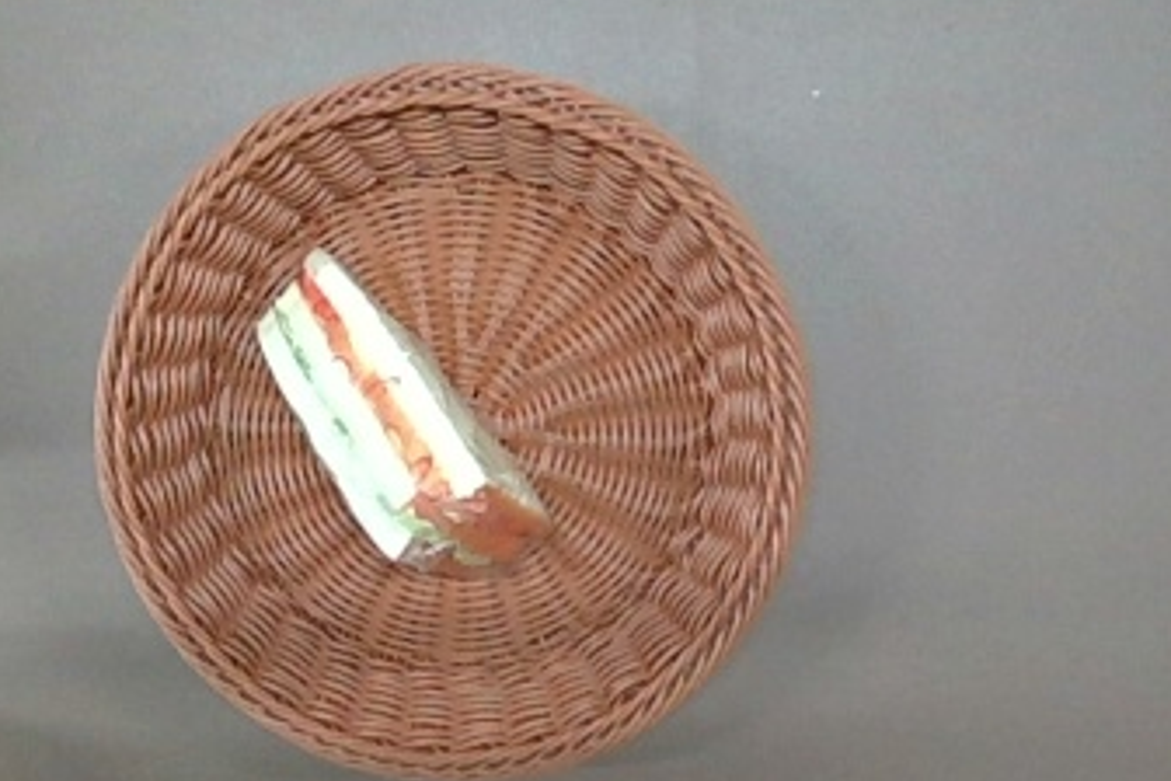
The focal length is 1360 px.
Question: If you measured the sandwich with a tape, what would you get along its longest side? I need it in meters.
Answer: 0.146 m.

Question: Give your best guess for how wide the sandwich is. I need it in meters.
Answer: 0.056 m.

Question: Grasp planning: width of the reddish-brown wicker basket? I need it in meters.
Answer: 0.289 m.

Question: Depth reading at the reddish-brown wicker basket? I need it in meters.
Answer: 0.579 m.

